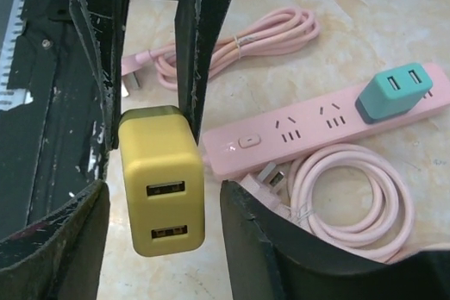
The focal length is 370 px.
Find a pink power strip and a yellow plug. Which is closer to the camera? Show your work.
Pink power strip: pixel (279, 135), depth ≈ 32.5 cm
Yellow plug: pixel (159, 154), depth ≈ 11.8 cm
Comparison: 11.8 < 32.5
Closer: yellow plug
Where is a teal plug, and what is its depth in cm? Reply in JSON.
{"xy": [398, 87], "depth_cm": 28.4}
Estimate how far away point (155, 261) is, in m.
0.334
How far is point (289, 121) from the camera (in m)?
0.330
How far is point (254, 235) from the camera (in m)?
0.090
